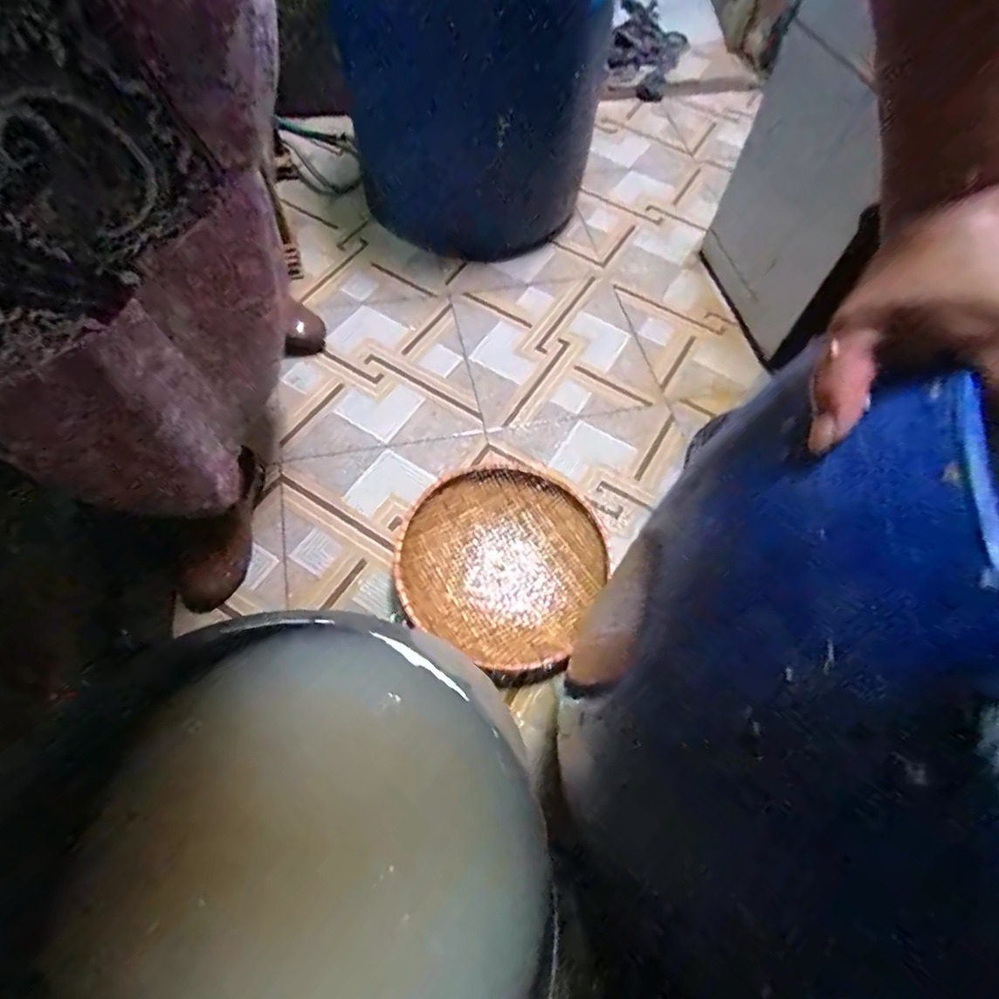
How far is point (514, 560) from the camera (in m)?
0.869
